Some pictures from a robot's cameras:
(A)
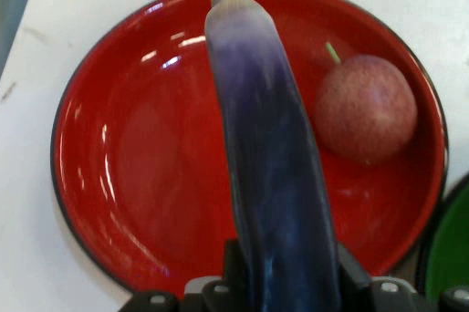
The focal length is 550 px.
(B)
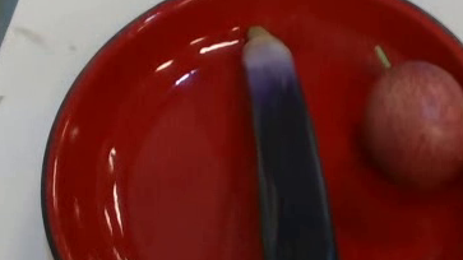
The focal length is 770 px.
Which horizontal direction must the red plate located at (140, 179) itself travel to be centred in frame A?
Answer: right
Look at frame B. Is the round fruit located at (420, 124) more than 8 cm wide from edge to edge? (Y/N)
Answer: N
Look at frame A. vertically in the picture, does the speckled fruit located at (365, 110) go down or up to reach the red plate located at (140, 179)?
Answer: down
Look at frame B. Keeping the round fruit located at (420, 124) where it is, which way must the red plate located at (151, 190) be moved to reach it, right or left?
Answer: right
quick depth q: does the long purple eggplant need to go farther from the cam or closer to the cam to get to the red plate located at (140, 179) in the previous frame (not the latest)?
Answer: farther
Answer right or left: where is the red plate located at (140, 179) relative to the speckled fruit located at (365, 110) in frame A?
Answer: left
